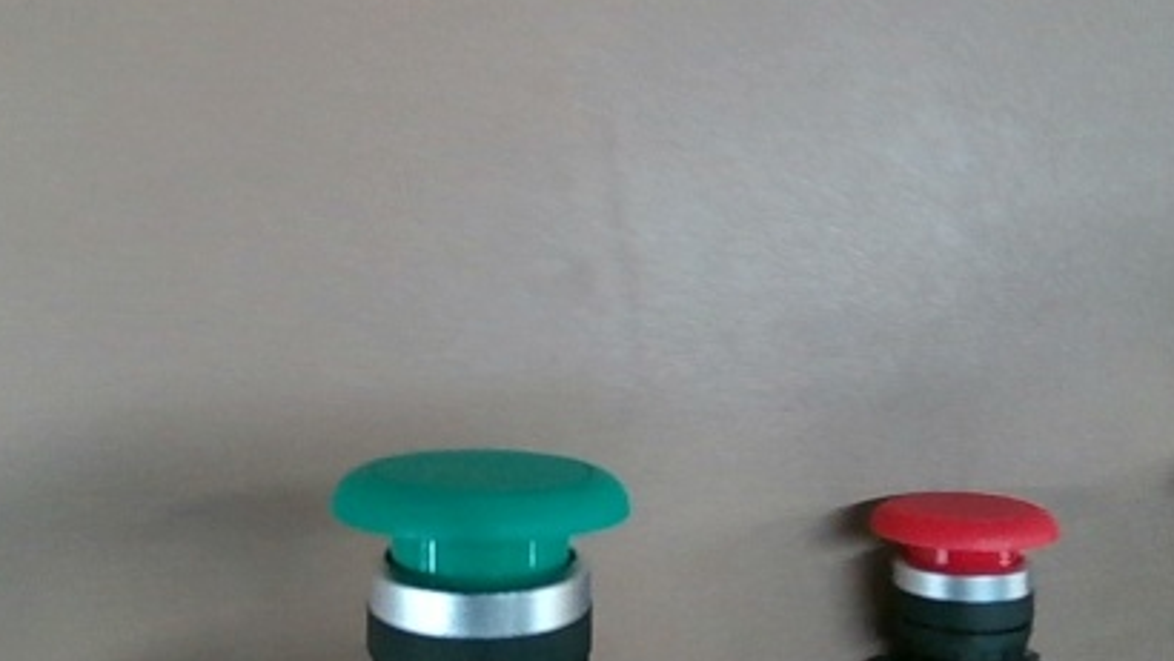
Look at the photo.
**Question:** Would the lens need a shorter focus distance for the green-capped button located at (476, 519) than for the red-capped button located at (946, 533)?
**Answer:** yes

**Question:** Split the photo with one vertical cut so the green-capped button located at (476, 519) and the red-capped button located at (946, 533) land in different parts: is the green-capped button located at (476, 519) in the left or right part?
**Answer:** left

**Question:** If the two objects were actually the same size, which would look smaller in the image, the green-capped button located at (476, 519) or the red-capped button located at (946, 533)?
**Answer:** the red-capped button

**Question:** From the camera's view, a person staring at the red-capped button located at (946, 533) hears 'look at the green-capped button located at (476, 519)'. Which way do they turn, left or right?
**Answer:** left

